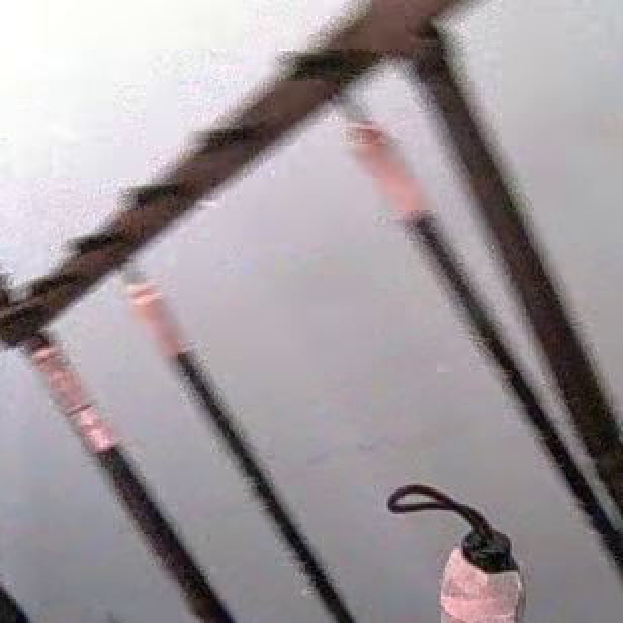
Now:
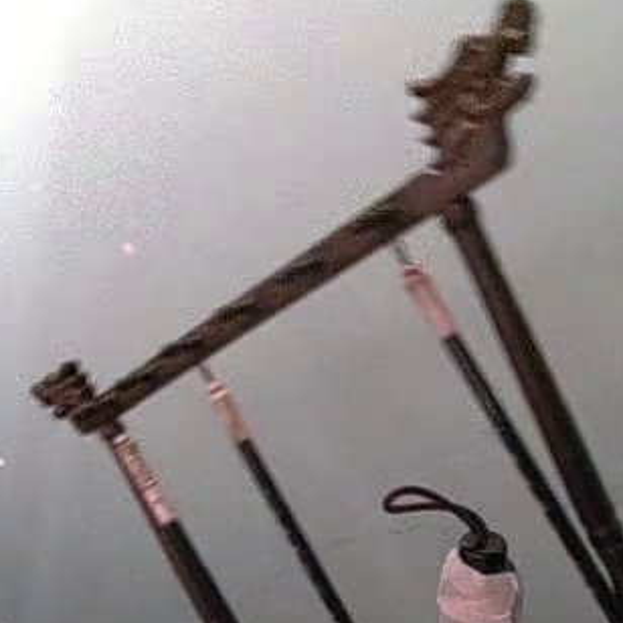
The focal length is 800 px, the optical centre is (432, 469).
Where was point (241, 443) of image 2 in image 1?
[178, 357]
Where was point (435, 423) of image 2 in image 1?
[415, 327]
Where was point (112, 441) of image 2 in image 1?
[36, 356]
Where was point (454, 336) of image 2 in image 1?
[426, 218]
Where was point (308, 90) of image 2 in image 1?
out of view
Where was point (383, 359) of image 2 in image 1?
[353, 253]
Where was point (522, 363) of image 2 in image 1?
[512, 250]
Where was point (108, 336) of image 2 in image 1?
[46, 233]
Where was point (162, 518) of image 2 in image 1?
[101, 444]
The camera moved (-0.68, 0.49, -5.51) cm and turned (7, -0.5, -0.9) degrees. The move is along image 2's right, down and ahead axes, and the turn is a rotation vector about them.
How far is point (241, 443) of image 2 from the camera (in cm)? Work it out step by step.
Match in image 1: (178, 357)
Lens distortion: small
Corrected for the turn = (178, 357) rotated by (-7, 0.5, 0.9) degrees = (189, 452)
Parallax in x = 189 - 241 = -52 px
Pixels from centre = 189 - 432 = -243 px
Depth = (focal length * move right - pixels from centre * move ahead) / parallax = (800 * (-0.68) - (-243) * (-5.51)) / (-52) = (-544 - 1338.93) / (-52) = -1882.93 / (-52) = 36.2 cm
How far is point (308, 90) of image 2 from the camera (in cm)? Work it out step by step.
Match in image 1: out of view, so can't triangulate
Depth by eye ≈ 45.0 cm
